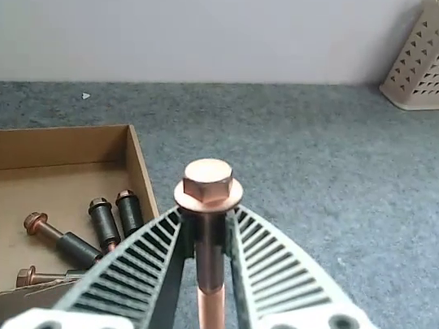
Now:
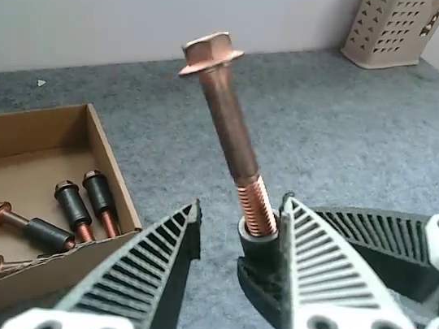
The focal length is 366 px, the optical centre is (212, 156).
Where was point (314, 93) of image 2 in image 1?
[348, 130]
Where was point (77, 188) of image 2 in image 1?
[110, 207]
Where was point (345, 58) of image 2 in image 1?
[383, 97]
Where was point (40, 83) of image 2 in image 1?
[85, 96]
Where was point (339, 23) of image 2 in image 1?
[381, 61]
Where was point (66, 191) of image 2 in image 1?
[100, 208]
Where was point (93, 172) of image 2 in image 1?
[127, 192]
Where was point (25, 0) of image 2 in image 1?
[81, 18]
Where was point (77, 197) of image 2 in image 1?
[109, 216]
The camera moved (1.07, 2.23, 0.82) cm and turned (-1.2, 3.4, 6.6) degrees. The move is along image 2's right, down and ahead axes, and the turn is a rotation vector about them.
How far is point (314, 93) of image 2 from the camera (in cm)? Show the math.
Match in image 1: (348, 130)
Lens distortion: small
Without the rotation = (348, 130) rotated by (1.2, -3.4, -6.6) degrees = (320, 109)
Disparity in y = 109 - 93 = 16 px
Pixels from centre = 109 - 156 = -47 px
Depth = (focal length * move down - pixels from centre * move ahead) / disparity = (366 * 2.23 - (-47) * 0.82) / 16 = (816.18 - (-38.54)) / 16 = 854.72 / 16 = 53.4 cm
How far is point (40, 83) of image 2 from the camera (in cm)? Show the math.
Match in image 1: (85, 96)
Lens distortion: small
Without the rotation = (85, 96) rotated by (1.2, -3.4, -6.6) degrees = (53, 103)
Disparity in y = 103 - 83 = 20 px
Pixels from centre = 103 - 156 = -53 px
Depth = (focal length * move down - pixels from centre * move ahead) / disparity = (366 * 2.23 - (-53) * 0.82) / 20 = (816.18 - (-43.46)) / 20 = 859.64 / 20 = 43.0 cm
